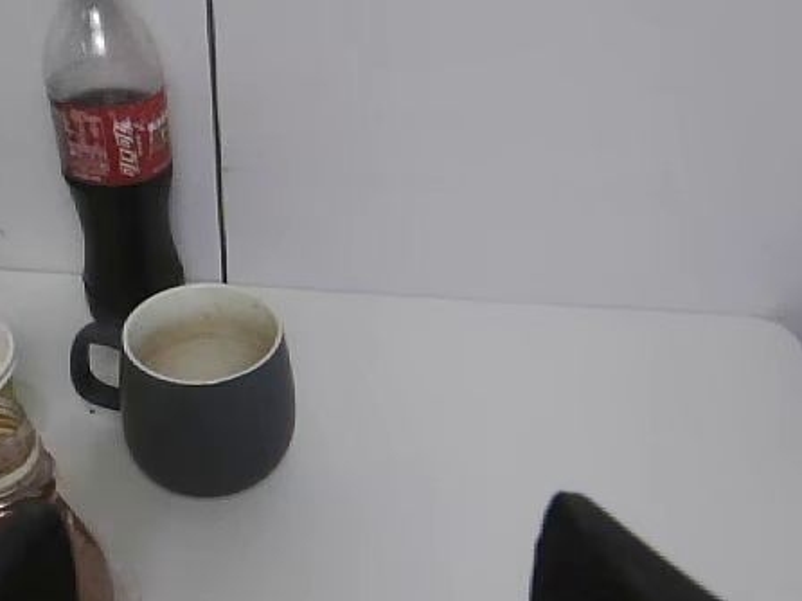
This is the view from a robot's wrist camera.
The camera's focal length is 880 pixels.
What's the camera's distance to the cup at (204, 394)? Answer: 0.398 meters
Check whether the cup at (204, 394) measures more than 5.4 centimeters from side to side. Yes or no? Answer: yes
